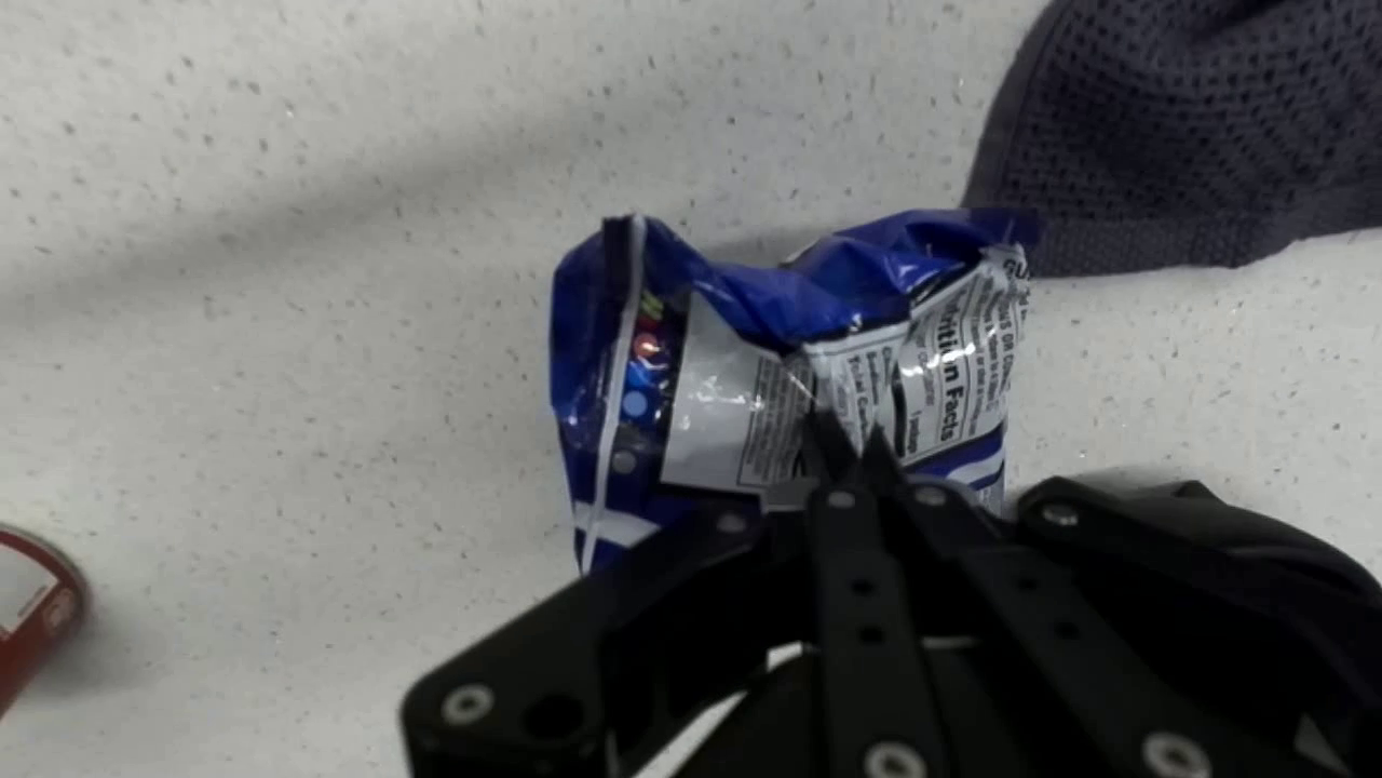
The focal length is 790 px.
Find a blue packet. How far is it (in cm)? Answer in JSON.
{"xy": [707, 349], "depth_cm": 15.6}
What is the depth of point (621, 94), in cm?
20.3
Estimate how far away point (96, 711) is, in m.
0.312
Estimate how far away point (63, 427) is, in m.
0.247
